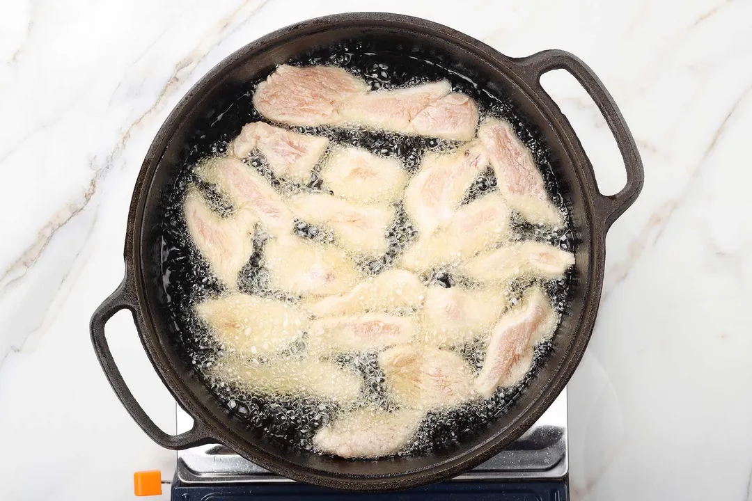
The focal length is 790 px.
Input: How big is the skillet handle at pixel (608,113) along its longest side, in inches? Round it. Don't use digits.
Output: four inches
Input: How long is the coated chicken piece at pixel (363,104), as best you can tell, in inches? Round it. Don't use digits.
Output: six inches
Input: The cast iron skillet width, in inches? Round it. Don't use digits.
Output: twelve inches
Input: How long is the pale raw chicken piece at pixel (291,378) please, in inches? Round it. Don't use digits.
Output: four inches
